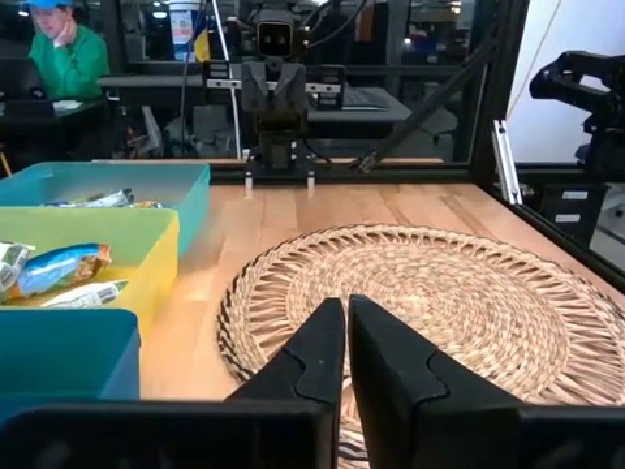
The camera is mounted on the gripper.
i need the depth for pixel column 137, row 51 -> Its depth is about 1115 millimetres.
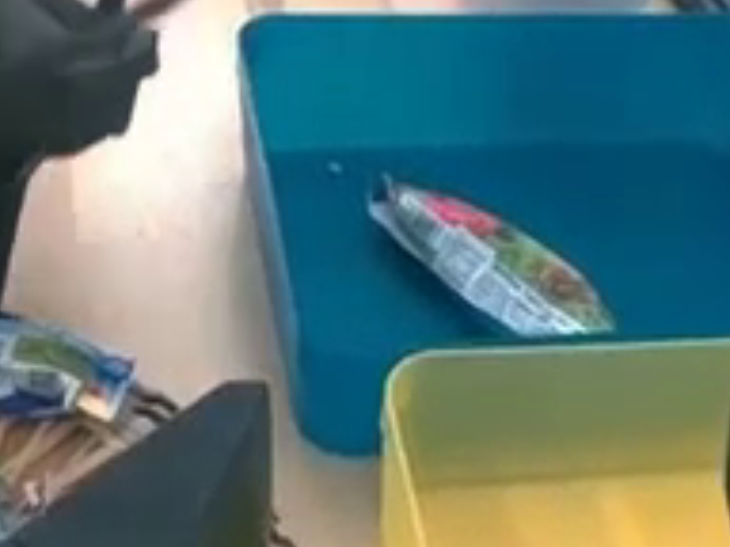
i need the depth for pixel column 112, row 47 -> Its depth is about 373 millimetres.
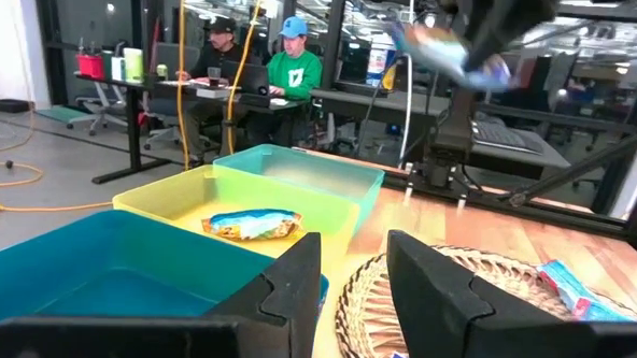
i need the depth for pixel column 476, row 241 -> Its depth is about 565 millimetres.
